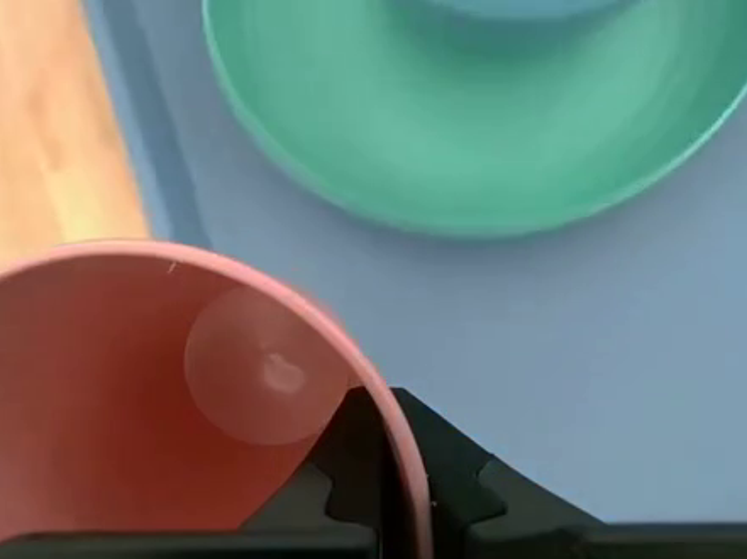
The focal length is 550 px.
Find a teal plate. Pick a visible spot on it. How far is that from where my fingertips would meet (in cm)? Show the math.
Where the fingertips would meet: pixel (374, 408), depth ≈ 11.0 cm
Teal plate: pixel (466, 141), depth ≈ 24.5 cm
Forward = object depth - fingertip depth = 24.5 - 11.0 = 13.5 cm
Right of the fingertips ≈ 5.4 cm
Down from the fingertips ≈ -9.6 cm
Distance = √(forward² + right² + down²) = √(13.5² + 5.4² + (-9.6)²) = 17.4 cm
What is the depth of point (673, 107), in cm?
22.6
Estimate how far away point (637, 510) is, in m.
0.232
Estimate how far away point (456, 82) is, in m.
0.247
